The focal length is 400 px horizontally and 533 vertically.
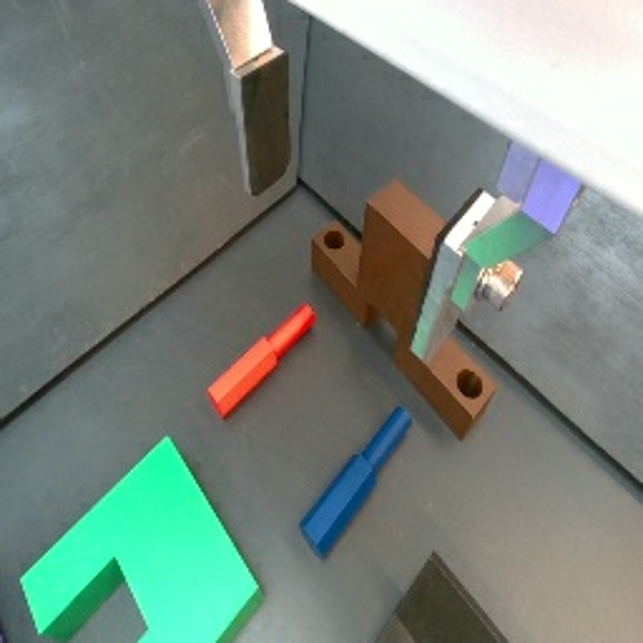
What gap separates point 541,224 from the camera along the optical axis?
91mm

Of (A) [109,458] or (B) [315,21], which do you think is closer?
(A) [109,458]

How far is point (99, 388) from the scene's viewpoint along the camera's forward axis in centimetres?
32.1

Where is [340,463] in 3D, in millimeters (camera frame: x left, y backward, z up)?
(-20, -293, -78)

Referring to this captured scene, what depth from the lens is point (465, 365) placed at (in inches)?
11.74

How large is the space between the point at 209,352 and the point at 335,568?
0.17 meters

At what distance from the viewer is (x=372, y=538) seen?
26.9 centimetres

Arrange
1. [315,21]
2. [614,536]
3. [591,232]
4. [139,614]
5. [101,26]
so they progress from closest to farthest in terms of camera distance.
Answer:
[139,614] < [614,536] < [591,232] < [101,26] < [315,21]

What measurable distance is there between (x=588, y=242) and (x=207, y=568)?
0.32m

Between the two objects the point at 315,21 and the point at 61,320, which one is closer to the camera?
the point at 61,320

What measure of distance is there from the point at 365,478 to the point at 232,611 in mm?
103

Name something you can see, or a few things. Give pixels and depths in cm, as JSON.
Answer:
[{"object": "red peg", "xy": [259, 360], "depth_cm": 31.2}, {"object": "blue peg", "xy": [357, 478], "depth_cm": 26.7}, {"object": "orange-brown upright stand", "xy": [403, 290], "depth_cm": 28.4}]

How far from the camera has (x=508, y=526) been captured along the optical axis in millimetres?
273

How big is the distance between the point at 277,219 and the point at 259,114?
0.26m

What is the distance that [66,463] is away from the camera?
0.956ft

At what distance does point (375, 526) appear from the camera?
0.896 ft

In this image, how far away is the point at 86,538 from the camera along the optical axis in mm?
239

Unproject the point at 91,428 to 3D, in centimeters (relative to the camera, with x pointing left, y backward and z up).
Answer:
(17.3, -30.5, -6.1)
